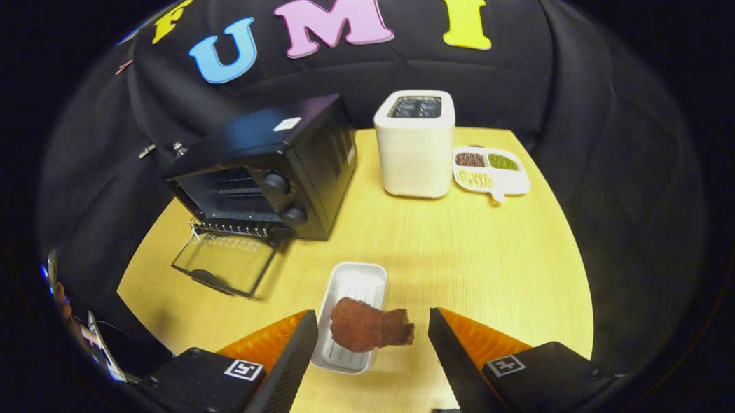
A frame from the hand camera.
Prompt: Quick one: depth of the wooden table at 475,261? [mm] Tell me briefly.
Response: The wooden table at 475,261 sits 292 mm from the camera.

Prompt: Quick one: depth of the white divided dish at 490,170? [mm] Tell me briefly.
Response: The white divided dish at 490,170 sits 406 mm from the camera.

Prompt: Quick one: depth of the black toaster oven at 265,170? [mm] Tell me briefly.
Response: The black toaster oven at 265,170 sits 263 mm from the camera.

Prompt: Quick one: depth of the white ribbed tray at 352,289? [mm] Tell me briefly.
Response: The white ribbed tray at 352,289 sits 272 mm from the camera.

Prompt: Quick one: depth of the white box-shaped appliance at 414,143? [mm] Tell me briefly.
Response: The white box-shaped appliance at 414,143 sits 316 mm from the camera.

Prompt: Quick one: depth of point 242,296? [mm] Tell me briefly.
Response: Point 242,296 sits 301 mm from the camera.

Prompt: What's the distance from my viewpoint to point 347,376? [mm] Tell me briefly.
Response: Point 347,376 appears at a camera distance of 199 mm.

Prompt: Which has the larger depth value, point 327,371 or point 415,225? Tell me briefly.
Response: Given point 327,371 and point 415,225, the farther one from the lens is point 415,225.

